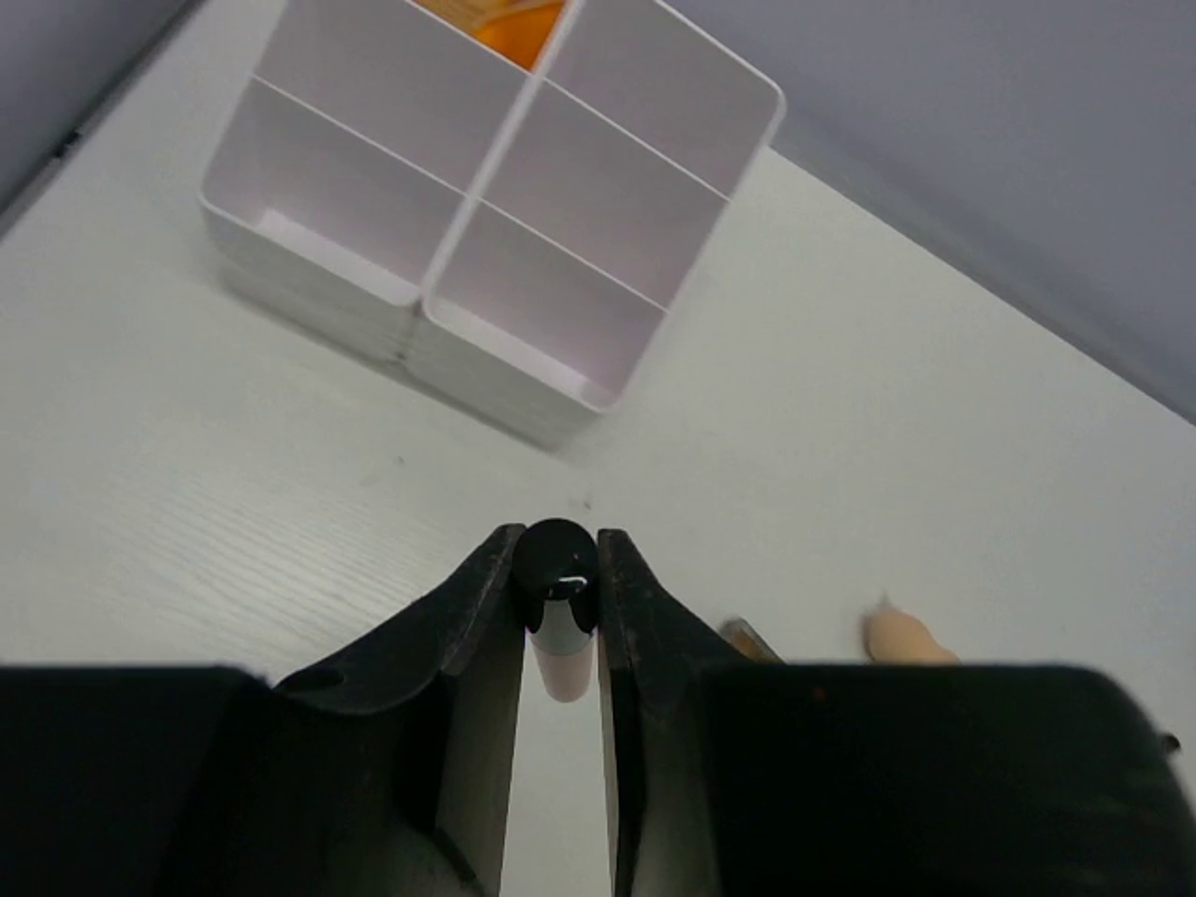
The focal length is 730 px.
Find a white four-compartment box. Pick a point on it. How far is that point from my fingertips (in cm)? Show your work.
Where the fingertips would meet: pixel (563, 543), depth ~ 14.9 cm
White four-compartment box: pixel (492, 225), depth ~ 30.1 cm
Forward = object depth - fingertip depth = 30.1 - 14.9 = 15.2 cm
Right of the fingertips ~ -3.5 cm
Down from the fingertips ~ -11.4 cm
Straight-line distance = sqrt(forward**2 + right**2 + down**2) = sqrt(15.2**2 + (-3.5)**2 + (-11.4)**2) = 19.3 cm
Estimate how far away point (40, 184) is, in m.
0.33
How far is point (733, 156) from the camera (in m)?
0.32
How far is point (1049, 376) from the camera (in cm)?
52.7
